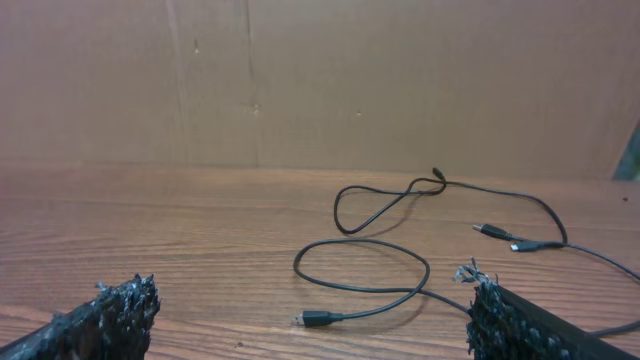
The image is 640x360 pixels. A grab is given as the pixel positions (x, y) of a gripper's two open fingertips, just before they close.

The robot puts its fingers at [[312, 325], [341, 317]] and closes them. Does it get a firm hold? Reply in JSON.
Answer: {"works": false, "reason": "too_narrow"}

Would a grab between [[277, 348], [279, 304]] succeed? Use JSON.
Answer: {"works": false, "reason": "misses"}

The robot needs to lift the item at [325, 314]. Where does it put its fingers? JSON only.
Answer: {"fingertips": [[325, 309], [328, 334]]}

